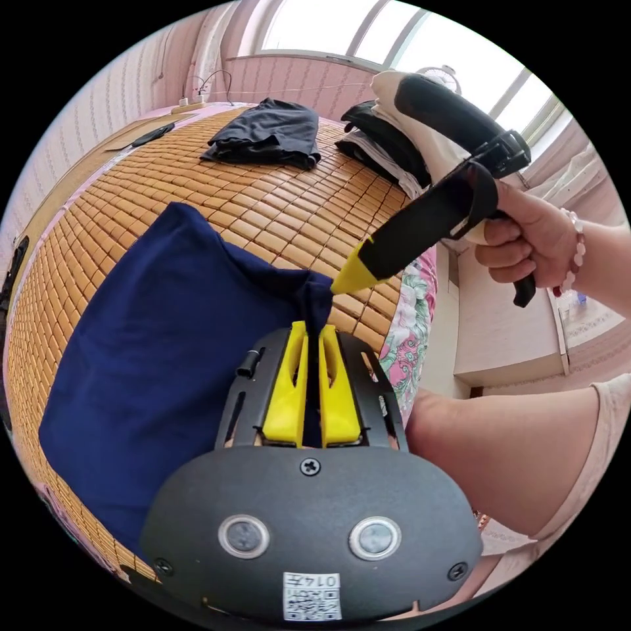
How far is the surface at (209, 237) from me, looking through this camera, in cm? roughly 20.3cm
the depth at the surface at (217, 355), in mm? roughly 173mm
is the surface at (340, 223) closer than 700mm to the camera yes
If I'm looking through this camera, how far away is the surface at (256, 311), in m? roughly 0.198m
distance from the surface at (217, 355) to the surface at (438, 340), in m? roughly 1.376m
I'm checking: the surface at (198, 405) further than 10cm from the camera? yes
